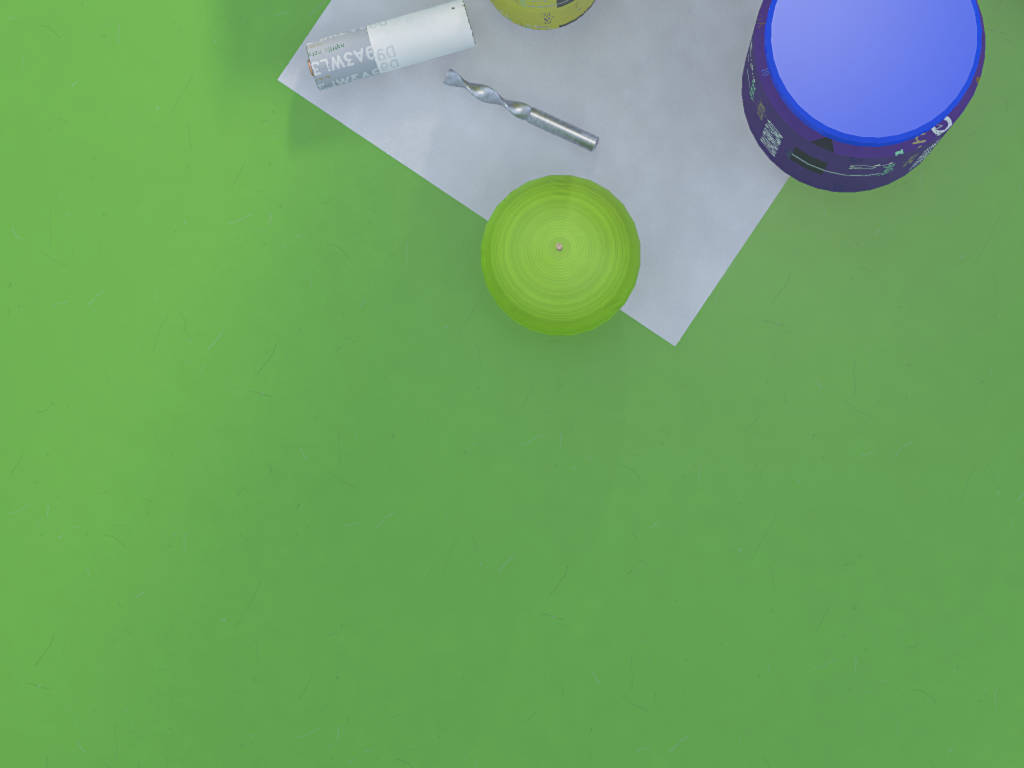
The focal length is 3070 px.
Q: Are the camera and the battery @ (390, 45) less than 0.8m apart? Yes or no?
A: no
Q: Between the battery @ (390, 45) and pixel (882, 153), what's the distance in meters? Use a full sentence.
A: A straight line from the battery @ (390, 45) to pixel (882, 153) would be 0.23m long.
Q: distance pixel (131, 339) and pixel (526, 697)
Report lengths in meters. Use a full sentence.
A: Pixel (131, 339) and pixel (526, 697) are 0.23m apart.
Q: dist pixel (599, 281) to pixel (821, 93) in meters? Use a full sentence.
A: Pixel (599, 281) and pixel (821, 93) sit about 0.14m from each other.
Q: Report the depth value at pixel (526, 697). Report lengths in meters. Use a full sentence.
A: Pixel (526, 697) appears at a camera distance of 1.31m.
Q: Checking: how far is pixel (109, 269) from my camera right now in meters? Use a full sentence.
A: From the look of it, pixel (109, 269) is 1.33m from the camera.
